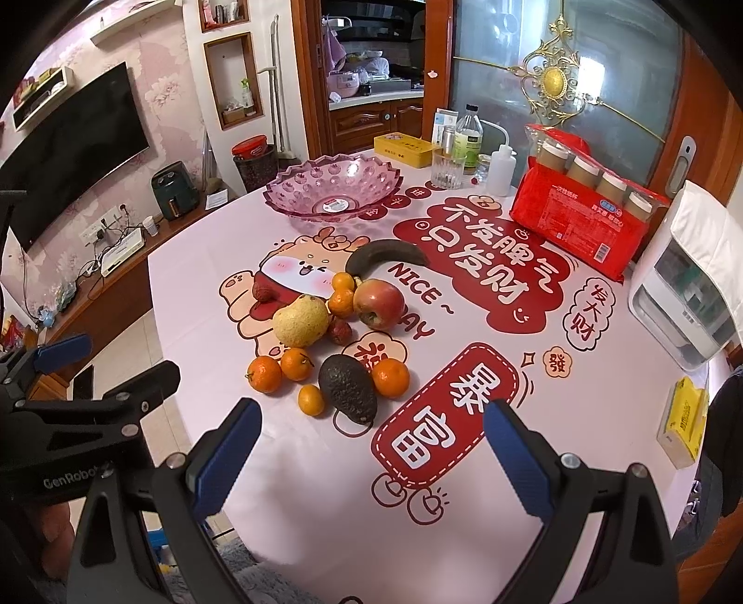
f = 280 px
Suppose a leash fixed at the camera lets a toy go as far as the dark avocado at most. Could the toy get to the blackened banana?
no
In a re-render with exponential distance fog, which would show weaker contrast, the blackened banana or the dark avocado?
the blackened banana
